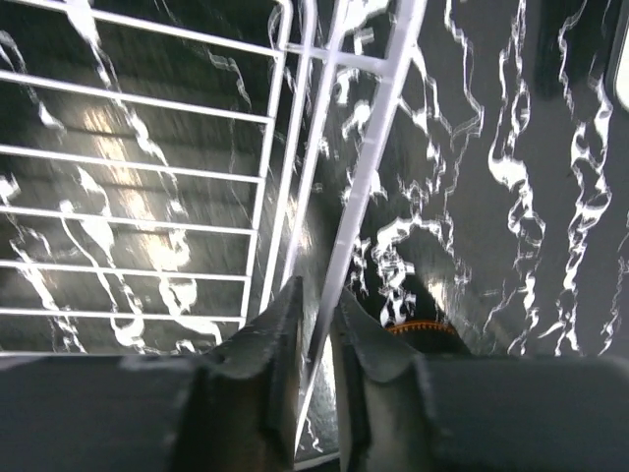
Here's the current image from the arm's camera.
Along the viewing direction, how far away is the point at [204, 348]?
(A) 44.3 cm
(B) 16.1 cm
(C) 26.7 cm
(C) 26.7 cm
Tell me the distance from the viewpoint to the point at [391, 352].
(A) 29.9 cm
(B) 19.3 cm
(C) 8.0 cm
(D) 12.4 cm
(C) 8.0 cm
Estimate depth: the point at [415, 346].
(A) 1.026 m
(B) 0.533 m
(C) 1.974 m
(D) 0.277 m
(D) 0.277 m
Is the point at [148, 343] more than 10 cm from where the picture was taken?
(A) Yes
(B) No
(A) Yes
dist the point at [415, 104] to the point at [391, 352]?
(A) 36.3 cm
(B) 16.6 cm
(B) 16.6 cm
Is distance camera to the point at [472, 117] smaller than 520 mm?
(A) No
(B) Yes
(B) Yes
